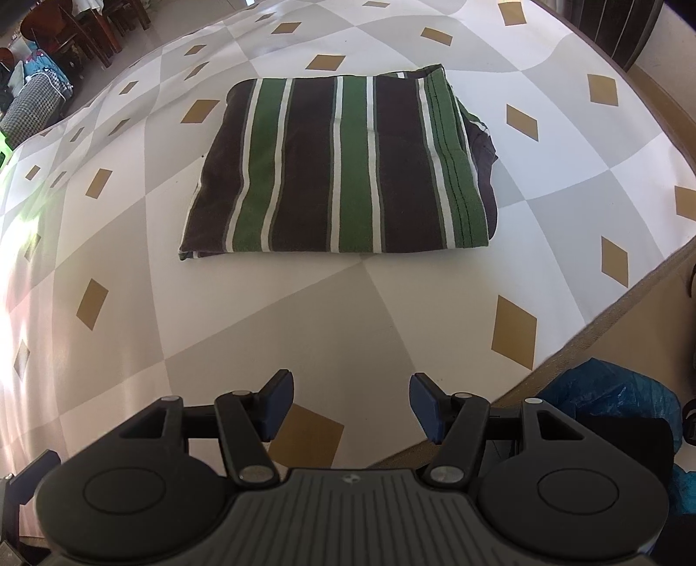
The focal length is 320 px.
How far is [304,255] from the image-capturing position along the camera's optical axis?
229 millimetres

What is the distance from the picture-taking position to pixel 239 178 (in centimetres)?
24.5

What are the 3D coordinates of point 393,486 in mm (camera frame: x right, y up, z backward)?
(8, -35, -54)

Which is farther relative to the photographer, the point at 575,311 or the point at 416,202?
the point at 575,311

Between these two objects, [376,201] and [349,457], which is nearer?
[349,457]

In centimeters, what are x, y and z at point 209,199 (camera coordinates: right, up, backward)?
(-11.7, 8.6, -24.3)

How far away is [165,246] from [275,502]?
27.1 centimetres

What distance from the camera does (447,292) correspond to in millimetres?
220

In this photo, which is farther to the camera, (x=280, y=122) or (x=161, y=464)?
(x=280, y=122)

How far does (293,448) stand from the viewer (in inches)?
7.67

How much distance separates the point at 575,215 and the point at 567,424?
285mm

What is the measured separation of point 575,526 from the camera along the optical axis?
36 mm

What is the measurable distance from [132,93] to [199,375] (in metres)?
0.636

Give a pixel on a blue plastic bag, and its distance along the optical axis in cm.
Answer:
[617,400], 30.6 cm

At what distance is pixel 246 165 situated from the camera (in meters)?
0.243

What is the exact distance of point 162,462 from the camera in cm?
5.4

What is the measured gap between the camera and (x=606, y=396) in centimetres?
30.0

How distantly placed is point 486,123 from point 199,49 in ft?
1.997

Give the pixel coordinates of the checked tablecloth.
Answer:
(304, 314)
